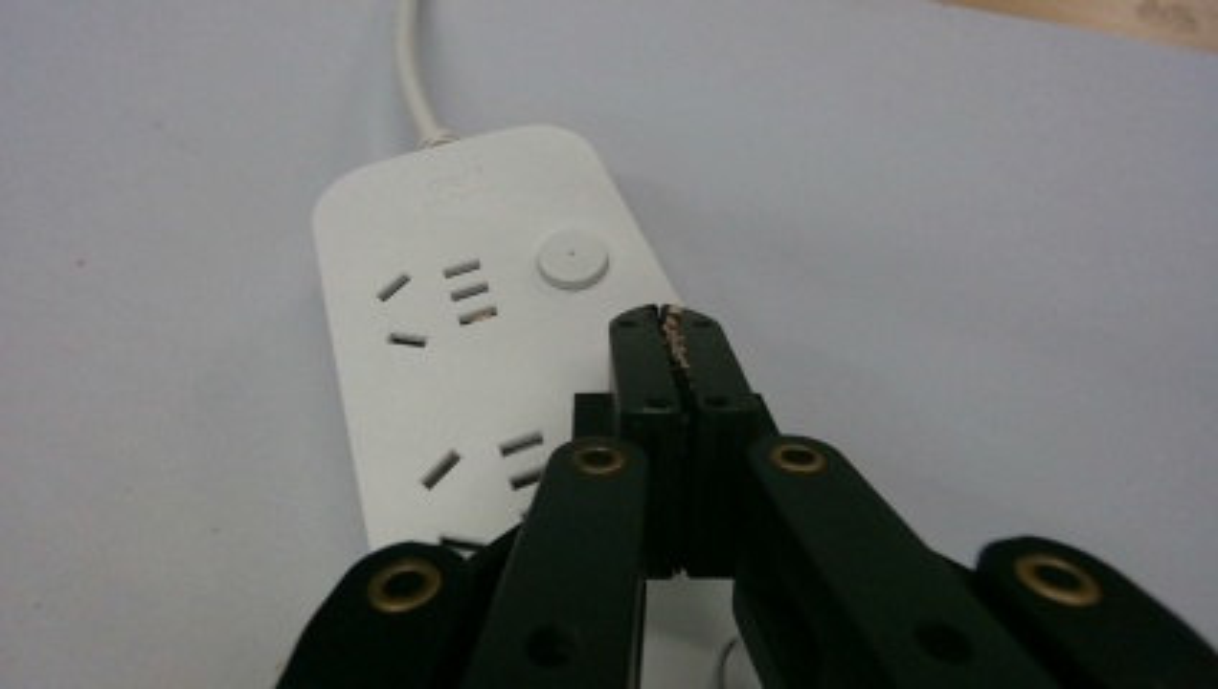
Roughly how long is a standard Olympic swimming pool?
An Olympic swimming pool is 50 metres long.
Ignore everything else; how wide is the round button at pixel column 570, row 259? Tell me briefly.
0.014 meters
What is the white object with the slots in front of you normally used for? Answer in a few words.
Plugging in several electrical devices
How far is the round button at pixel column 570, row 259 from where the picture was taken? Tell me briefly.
Estimated at 0.129 meters.
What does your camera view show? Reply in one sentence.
My closed black gripper is above a white power strip with a cord, which lies on a pale surface.
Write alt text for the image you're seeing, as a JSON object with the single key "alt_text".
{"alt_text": "Black robot gripper with closed jaws over a white power strip on a pale surface"}
